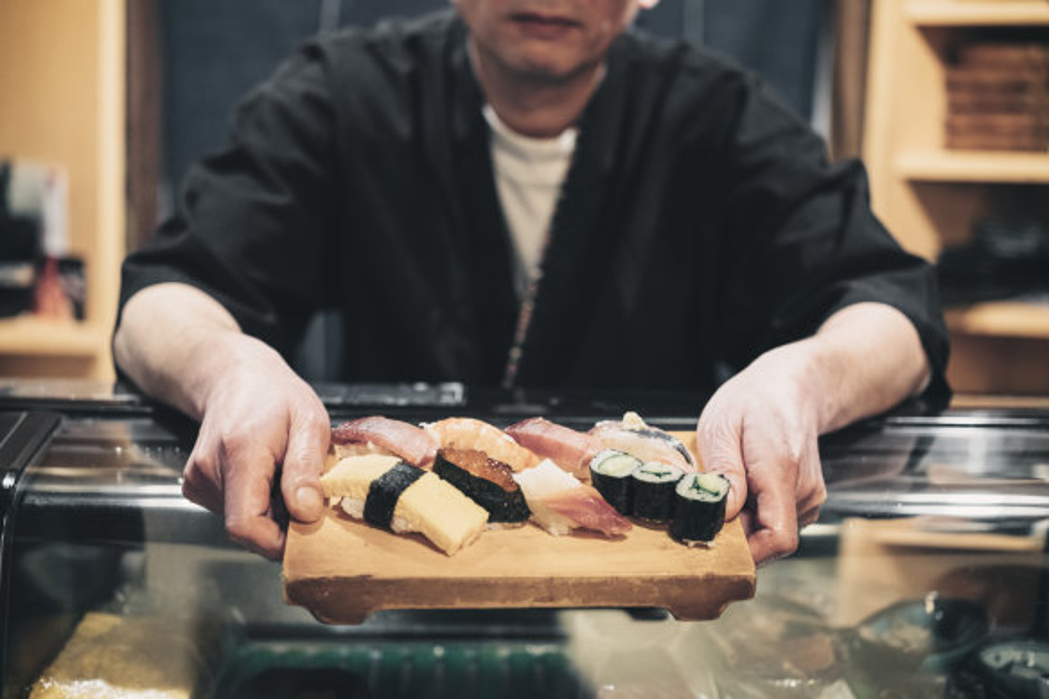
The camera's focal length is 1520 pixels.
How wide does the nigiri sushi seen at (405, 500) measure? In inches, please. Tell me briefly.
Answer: 1.3 inches, roughly.
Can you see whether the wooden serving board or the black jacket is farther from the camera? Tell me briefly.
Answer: The black jacket is more distant.
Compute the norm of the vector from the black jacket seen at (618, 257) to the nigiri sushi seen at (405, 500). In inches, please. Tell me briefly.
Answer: Close to 26.5 inches.
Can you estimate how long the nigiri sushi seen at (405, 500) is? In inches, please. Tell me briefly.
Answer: Roughly 3.3 inches at its longest.
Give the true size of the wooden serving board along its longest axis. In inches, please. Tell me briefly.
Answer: It's 9.0 inches long.
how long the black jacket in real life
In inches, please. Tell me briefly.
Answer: Around 26.6 inches, longest side.
